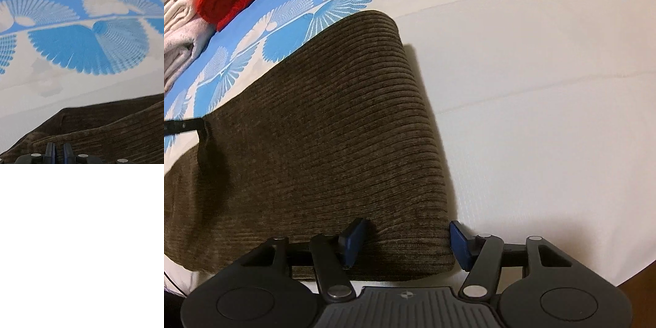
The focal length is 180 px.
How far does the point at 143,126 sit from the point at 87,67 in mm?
157

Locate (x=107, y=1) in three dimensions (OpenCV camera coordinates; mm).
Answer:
(75, -225, 476)

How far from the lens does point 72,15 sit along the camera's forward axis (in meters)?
0.409

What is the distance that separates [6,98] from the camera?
0.261 m

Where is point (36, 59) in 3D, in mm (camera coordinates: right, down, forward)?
(-78, -41, 315)

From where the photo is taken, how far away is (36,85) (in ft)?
0.921

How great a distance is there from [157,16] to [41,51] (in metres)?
0.346

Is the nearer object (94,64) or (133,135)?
(133,135)

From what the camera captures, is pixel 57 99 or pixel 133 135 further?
pixel 57 99

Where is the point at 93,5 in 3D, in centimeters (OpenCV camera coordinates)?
(3.4, -20.1, 45.2)

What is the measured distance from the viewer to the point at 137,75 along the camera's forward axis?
31.9 cm

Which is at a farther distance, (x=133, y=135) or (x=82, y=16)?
(x=82, y=16)

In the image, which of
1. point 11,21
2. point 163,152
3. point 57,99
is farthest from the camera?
point 11,21

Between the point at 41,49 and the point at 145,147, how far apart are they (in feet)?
0.806

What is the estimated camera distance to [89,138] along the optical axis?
0.179 meters

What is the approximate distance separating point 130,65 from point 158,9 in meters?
0.297

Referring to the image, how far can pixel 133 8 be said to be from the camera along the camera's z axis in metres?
0.472

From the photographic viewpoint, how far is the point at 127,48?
36.0cm

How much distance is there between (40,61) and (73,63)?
2.29 inches

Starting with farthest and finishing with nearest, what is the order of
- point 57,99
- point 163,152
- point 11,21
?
point 11,21 > point 57,99 > point 163,152

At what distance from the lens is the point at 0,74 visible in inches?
11.29

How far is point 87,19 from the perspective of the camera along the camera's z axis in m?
0.406

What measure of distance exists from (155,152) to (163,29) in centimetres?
35.3
